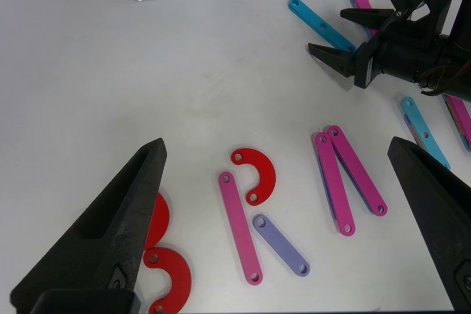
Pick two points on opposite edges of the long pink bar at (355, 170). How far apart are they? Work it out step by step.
Real size ≈ 13.0 cm
Edges: (330, 127), (383, 215)
Apparent size = √((383 − 330)² + (215 − 127)²) = 103 px
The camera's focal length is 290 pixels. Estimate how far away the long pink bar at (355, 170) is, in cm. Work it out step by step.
Distance = focal length × real size / apparent size = 290 × 13.0 / 103 = 36.6 cm
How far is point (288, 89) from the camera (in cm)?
37.6
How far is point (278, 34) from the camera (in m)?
0.39
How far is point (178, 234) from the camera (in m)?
0.31
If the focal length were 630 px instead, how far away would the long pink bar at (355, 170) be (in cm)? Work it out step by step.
Distance = focal length × real size / apparent size = 630 × 13.0 / 103 = 79.5 cm
